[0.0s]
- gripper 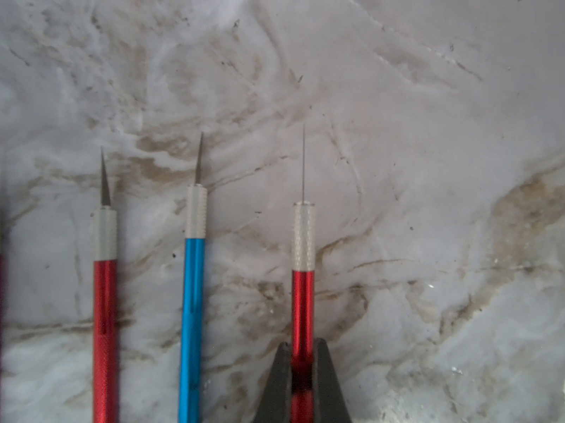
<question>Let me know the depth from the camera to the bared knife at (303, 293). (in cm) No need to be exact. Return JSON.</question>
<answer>{"answer_cm": 9}</answer>
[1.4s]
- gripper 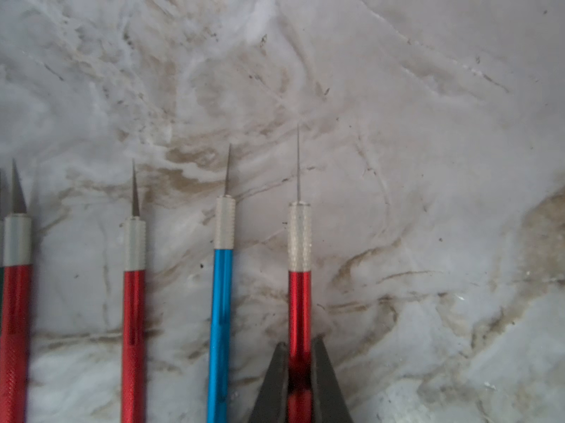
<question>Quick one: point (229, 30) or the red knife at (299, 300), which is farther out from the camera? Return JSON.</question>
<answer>{"answer": "point (229, 30)"}</answer>
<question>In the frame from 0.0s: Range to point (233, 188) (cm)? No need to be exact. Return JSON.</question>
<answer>{"answer_cm": 10}</answer>
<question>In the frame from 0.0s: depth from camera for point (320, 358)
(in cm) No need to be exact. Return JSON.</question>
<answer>{"answer_cm": 8}</answer>
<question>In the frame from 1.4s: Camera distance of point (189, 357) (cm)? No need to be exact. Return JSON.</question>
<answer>{"answer_cm": 10}</answer>
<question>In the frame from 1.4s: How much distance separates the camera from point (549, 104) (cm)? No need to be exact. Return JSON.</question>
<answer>{"answer_cm": 10}</answer>
